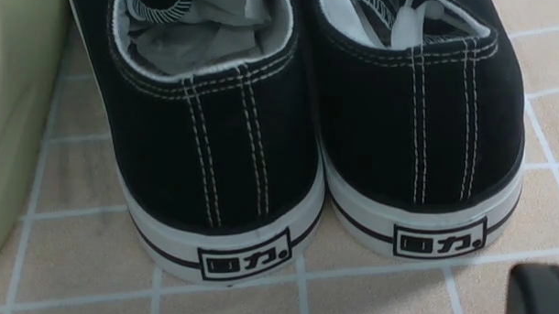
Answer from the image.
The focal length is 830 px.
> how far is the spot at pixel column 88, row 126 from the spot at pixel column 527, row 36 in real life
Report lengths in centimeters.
19 cm
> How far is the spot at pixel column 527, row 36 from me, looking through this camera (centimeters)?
36 cm
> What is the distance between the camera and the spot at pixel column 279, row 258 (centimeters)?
28 cm
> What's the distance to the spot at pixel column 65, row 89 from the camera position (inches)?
14 in
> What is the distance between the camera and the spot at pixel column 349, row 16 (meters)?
0.26 m
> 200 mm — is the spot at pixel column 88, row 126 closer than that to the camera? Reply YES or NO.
NO
